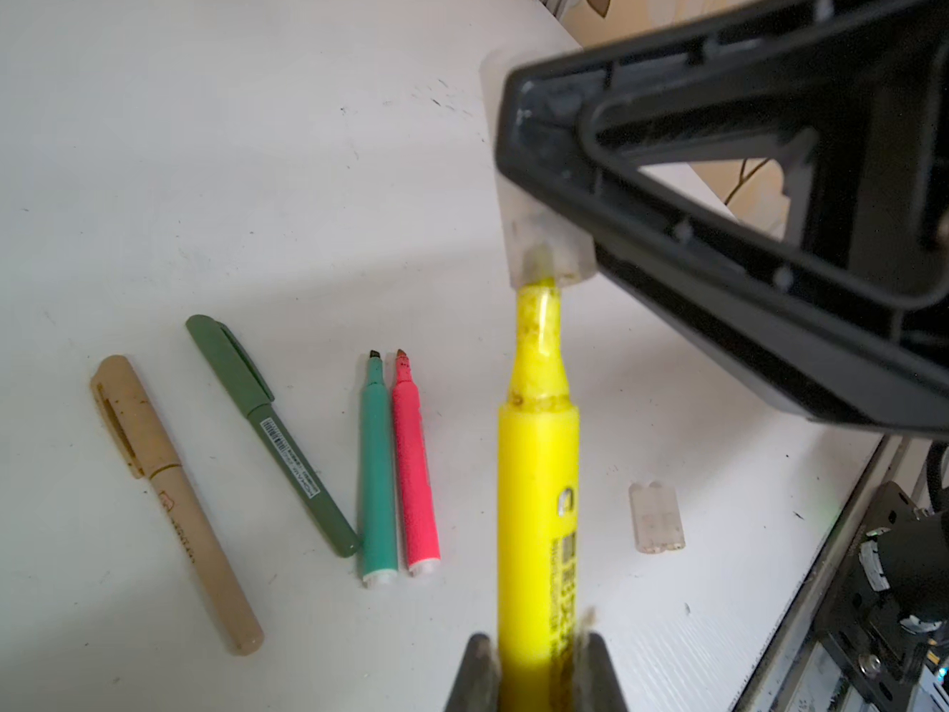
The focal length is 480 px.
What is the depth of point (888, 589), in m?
0.35
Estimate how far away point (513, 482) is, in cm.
7.7
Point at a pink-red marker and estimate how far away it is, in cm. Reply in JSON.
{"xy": [416, 490], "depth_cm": 23.9}
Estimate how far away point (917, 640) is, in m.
0.34
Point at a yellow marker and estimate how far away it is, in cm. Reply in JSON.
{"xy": [530, 708], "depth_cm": 7.6}
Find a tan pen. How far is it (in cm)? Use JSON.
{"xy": [124, 406], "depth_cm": 20.4}
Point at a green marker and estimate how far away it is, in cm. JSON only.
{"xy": [377, 436], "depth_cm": 24.6}
